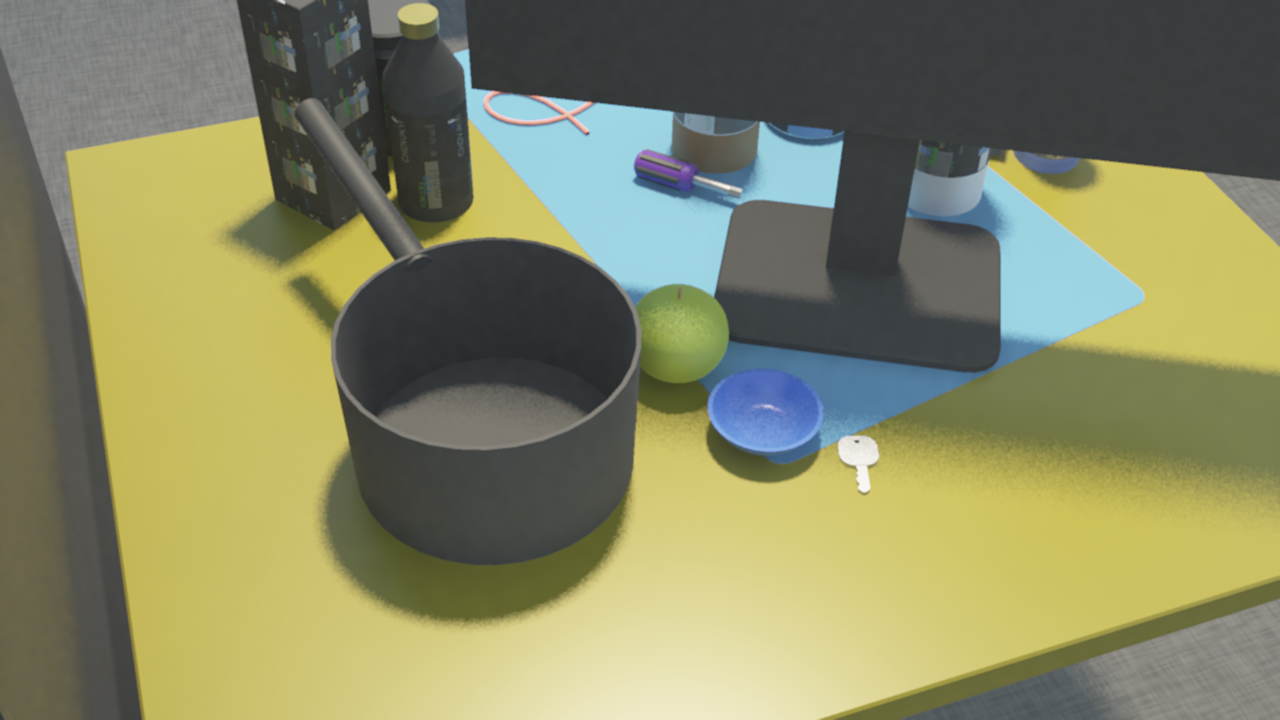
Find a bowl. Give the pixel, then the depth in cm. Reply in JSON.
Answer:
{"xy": [765, 411], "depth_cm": 107.0}

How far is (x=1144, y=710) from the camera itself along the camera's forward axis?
69.17 inches

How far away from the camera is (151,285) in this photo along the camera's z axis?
1.163m

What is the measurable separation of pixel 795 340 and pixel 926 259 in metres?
0.147

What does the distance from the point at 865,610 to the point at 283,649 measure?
36.7 centimetres

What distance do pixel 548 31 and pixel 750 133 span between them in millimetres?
263

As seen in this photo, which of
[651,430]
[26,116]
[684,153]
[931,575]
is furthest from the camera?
[26,116]

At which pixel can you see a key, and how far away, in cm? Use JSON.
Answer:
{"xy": [859, 457], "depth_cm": 104.2}

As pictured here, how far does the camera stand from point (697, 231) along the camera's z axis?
122.2 cm

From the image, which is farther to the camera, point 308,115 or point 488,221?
point 488,221

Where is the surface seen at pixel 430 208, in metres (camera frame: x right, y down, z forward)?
(-0.171, -0.124, 1.215)

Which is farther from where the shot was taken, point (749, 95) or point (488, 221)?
point (488, 221)

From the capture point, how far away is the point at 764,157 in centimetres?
129.6

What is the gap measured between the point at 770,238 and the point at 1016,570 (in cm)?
35.5

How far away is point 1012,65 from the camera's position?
1.014 meters

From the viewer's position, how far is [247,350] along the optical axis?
1113 millimetres

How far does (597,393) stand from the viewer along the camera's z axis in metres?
1.081

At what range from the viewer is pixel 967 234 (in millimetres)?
1209

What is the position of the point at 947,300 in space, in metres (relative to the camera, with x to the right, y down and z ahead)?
(0.238, -0.046, 1.151)
